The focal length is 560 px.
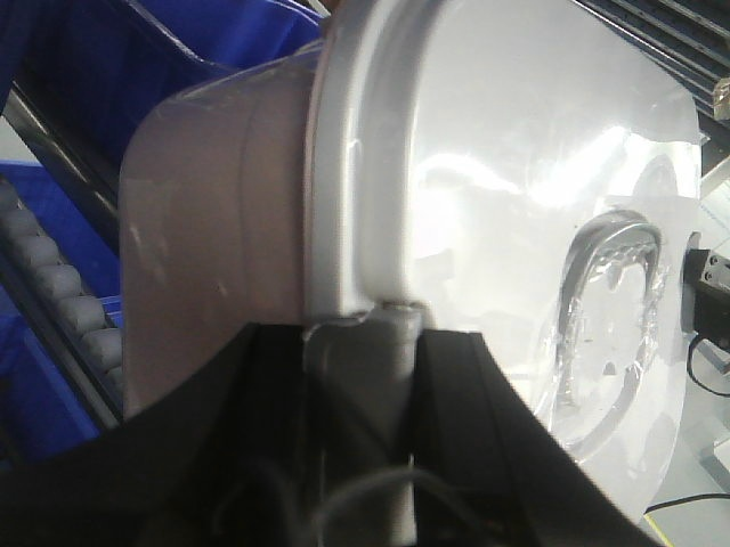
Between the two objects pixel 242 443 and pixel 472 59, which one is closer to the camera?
pixel 242 443

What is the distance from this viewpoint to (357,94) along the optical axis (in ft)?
0.373

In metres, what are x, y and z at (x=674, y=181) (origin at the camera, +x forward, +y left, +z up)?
(0.241, -0.135, 0.028)

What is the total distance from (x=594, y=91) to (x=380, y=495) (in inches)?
5.11

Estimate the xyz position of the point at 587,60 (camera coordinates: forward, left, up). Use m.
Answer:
(0.162, -0.066, 0.053)

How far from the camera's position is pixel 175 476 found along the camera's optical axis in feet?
0.209

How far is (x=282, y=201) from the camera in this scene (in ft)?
0.394

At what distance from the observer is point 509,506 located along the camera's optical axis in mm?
65

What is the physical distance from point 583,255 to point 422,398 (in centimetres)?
10.3

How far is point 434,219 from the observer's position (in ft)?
0.376

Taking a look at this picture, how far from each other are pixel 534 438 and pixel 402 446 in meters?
0.034

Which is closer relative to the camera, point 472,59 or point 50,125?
point 472,59

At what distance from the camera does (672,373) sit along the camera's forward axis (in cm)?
30.4

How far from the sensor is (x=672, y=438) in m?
0.307

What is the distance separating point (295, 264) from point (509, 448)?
0.192ft

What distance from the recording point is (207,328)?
14.1 centimetres

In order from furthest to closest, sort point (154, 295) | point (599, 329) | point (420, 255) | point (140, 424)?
point (599, 329) > point (154, 295) > point (420, 255) > point (140, 424)
